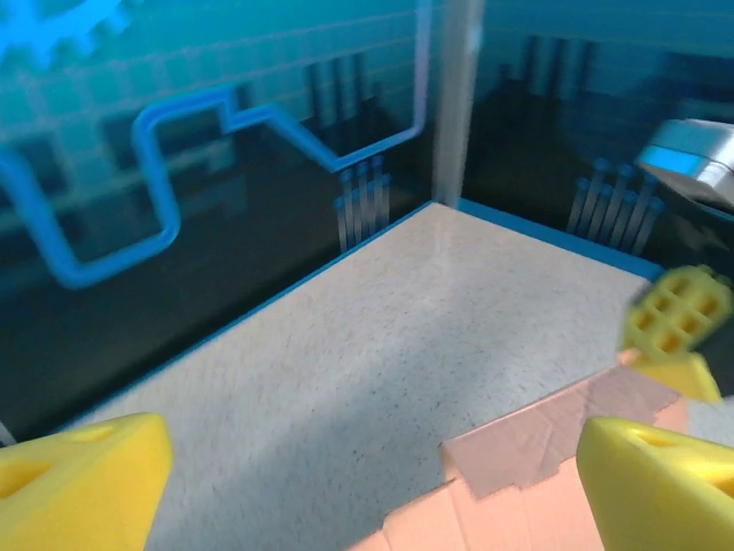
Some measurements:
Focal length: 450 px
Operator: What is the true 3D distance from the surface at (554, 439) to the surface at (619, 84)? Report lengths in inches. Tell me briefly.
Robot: approx 24.6 inches
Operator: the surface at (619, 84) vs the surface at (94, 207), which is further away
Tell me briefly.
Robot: The surface at (619, 84) is further.
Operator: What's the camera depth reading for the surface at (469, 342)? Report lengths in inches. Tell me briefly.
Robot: About 22.7 inches.
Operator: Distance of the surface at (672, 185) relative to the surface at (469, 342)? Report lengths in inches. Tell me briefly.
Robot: About 15.5 inches apart.
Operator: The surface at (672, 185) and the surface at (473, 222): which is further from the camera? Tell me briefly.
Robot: That's the surface at (473, 222).
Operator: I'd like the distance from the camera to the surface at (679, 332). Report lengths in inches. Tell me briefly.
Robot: About 8.4 inches.
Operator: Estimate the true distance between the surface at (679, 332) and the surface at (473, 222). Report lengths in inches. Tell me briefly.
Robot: Just about 24.6 inches.
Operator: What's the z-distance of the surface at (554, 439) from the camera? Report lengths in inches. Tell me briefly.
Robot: About 8.0 inches from the camera.
